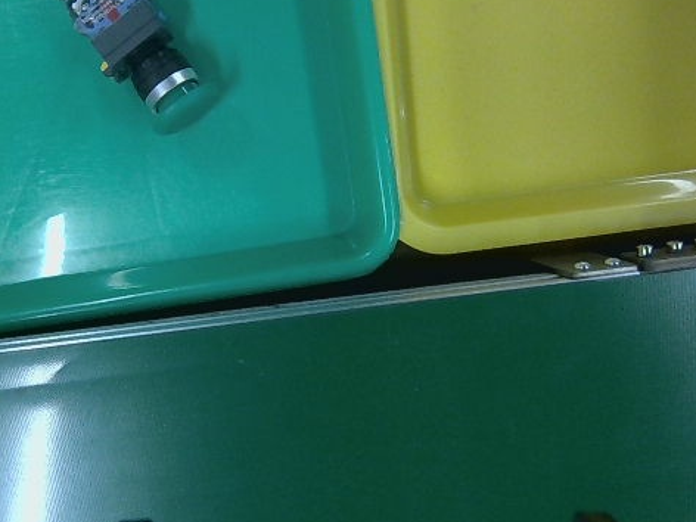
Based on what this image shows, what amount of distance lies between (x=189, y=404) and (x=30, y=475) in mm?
83

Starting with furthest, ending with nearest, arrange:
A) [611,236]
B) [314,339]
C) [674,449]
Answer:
[611,236] → [674,449] → [314,339]

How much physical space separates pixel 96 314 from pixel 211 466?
0.320ft

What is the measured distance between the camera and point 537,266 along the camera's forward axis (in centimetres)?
35.4

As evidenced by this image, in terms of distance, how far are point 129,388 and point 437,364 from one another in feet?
0.474

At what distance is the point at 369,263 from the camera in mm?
347

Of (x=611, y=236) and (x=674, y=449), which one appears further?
(x=611, y=236)

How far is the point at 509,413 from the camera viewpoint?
33.2cm

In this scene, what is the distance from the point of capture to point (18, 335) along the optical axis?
0.351m

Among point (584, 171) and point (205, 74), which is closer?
point (205, 74)

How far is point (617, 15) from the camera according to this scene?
0.372 meters

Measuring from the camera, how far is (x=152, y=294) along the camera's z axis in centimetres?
34.5

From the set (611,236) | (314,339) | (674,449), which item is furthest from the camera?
(611,236)

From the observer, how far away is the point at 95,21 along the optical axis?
0.315 metres

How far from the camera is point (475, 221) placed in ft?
1.168

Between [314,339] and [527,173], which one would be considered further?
[527,173]

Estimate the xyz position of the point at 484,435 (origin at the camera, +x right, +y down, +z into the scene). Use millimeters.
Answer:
(65, 84, 332)

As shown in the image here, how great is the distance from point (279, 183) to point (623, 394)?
200 millimetres

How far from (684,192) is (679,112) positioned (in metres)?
0.046

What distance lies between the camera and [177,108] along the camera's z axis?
0.317 meters

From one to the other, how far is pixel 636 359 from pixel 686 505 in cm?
8.2

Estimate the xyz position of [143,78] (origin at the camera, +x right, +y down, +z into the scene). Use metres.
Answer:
(-0.096, -0.086, 0.321)

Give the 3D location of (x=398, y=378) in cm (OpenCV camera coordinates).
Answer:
(2.4, 5.5, 32.3)
